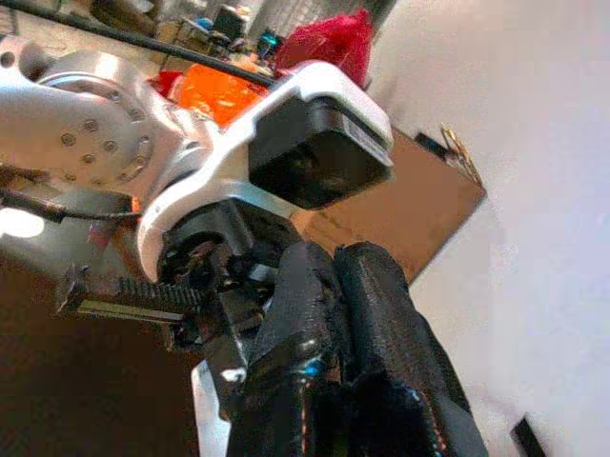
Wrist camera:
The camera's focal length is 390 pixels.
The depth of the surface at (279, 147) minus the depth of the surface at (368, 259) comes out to 2 inches.
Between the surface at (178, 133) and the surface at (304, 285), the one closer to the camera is the surface at (304, 285).
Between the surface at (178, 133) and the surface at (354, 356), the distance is 5 inches.
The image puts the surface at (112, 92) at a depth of 6 inches.
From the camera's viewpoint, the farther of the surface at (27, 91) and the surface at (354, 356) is the surface at (27, 91).
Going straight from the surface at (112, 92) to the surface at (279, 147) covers 3 inches.
